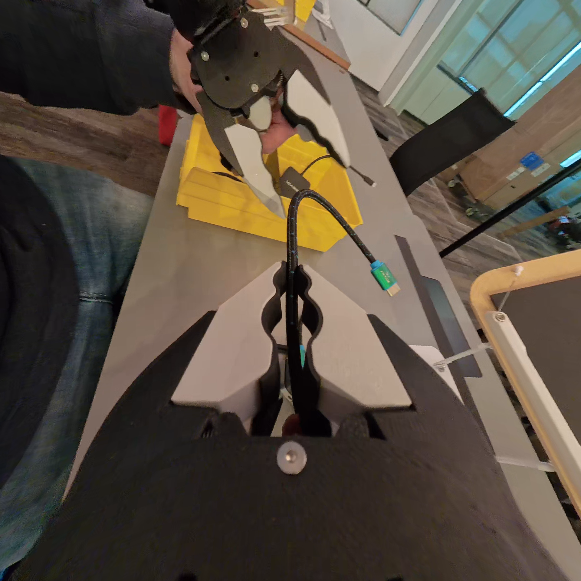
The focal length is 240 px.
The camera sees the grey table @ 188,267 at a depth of 35 cm.
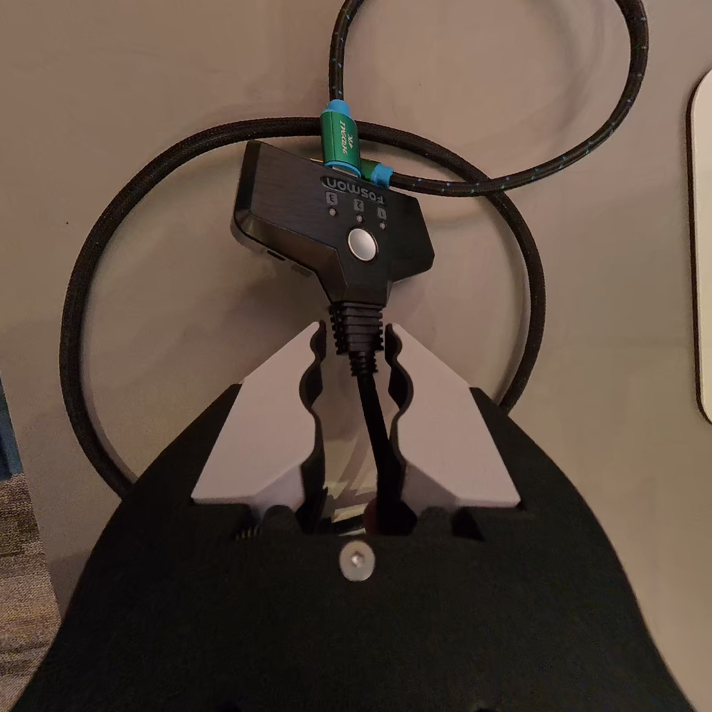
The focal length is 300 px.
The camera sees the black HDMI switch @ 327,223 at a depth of 12 cm.
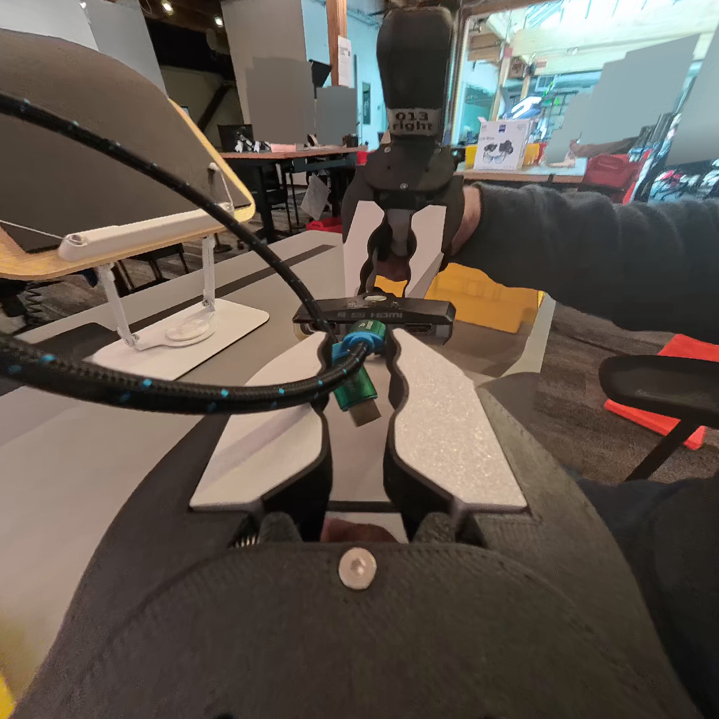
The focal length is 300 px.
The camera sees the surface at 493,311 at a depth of 46 cm.
